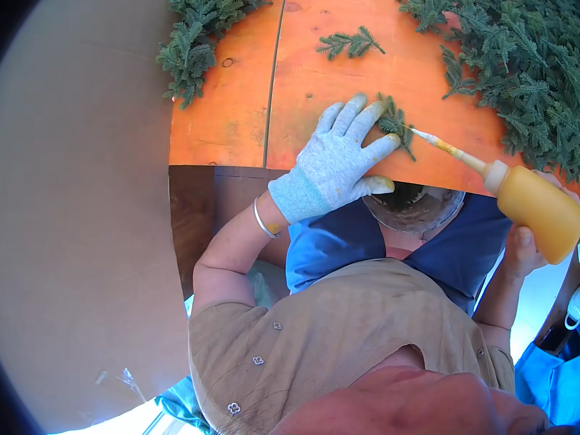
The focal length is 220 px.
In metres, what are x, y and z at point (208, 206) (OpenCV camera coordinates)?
(-0.287, -0.036, 0.756)

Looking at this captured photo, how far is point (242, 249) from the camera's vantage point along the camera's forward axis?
0.307 meters

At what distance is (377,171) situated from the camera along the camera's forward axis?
25.6 cm

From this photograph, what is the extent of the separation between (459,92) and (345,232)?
0.332 meters

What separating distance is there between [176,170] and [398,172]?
55.8 cm

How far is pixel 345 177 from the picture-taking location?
231mm

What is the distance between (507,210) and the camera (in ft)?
0.370

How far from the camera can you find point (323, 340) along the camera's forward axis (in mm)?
214

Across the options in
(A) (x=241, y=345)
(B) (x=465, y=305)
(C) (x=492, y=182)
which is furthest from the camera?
(B) (x=465, y=305)

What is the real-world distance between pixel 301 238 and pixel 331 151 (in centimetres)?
26.0

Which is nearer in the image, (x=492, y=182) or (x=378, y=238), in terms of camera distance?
(x=492, y=182)

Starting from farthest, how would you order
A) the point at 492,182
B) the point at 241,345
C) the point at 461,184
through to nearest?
1. the point at 461,184
2. the point at 241,345
3. the point at 492,182

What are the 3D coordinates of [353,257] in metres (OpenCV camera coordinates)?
(0.124, 0.078, 0.419)

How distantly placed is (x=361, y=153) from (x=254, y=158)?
151 mm

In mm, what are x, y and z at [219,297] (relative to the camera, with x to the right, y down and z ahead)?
(-91, 100, 262)

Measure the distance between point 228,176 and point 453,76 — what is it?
826 mm

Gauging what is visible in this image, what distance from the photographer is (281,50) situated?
259 mm

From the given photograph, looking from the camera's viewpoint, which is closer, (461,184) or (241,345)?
(241,345)

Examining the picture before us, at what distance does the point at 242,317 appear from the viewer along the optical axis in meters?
0.239

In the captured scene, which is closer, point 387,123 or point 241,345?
point 241,345

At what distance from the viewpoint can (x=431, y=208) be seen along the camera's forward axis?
1.702 ft

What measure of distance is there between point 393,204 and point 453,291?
339mm

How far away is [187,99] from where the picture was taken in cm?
30.3
